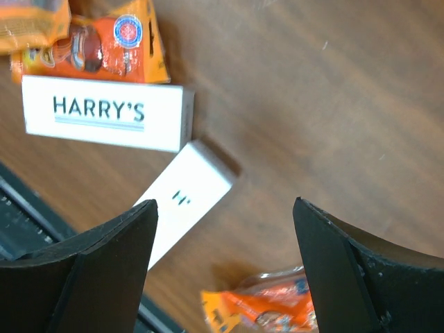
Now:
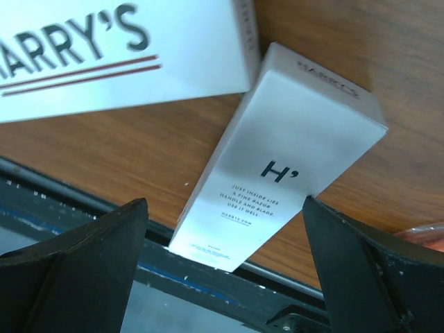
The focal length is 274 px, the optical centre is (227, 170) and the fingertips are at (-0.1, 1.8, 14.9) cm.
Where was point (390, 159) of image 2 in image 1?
[247, 218]
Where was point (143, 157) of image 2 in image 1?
[107, 186]
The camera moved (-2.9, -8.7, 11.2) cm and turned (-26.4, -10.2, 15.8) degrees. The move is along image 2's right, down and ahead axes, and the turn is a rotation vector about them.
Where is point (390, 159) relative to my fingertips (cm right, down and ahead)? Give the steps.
Match in image 1: (247, 218)
Lens distortion: small
Without the rotation = (247, 218) rotated by (26.4, 10.2, -15.8) degrees = (294, 75)
Parallax in x = 294 − 390 = -96 px
Pixels from centre = 294 − 227 = 67 px
Depth = (focal length × move right − pixels from centre × move ahead) / parallax = (274 × (-2.9) − 67 × 11.2) / (-96) = (-794.6 − 750.4) / (-96) = -1545 / (-96) = 16.1 cm
Right of the camera = (x − centre x) × depth / focal length = (390 − 227) × 16.1 / 274 = 9.6 cm
Down from the camera = (y − centre y) × depth / focal length = (159 − 170) × 16.1 / 274 = -0.6 cm
Offset = (right, down, depth) − fingertips = (9.6, -0.6, 16.1) − (-0.1, 1.8, 14.9) = (9.7, -2.4, 1.2) cm
Between the fingers? no
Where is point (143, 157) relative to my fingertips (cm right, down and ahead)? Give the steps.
Match in image 1: (107, 186)
Lens distortion: small
Without the rotation = (107, 186) rotated by (26.4, 10.2, -15.8) degrees = (148, 85)
Parallax in y = 85 − 157 = -72 px
Pixels from centre = 85 − 170 = -85 px
Depth = (focal length × move down − pixels from centre × move ahead) / parallax = (274 × (-8.7) − (-85) × 11.2) / (-72) = (-2383.8 − (-952)) / (-72) = -1431.8 / (-72) = 19.9 cm
Right of the camera = (x − centre x) × depth / focal length = (143 − 227) × 19.9 / 274 = -6.1 cm
Down from the camera = (y − centre y) × depth / focal length = (157 − 170) × 19.9 / 274 = -0.9 cm
Offset = (right, down, depth) − fingertips = (-6.1, -0.9, 19.9) − (-0.1, 1.8, 14.9) = (-6.0, -2.7, 5.0) cm
Between the fingers? no
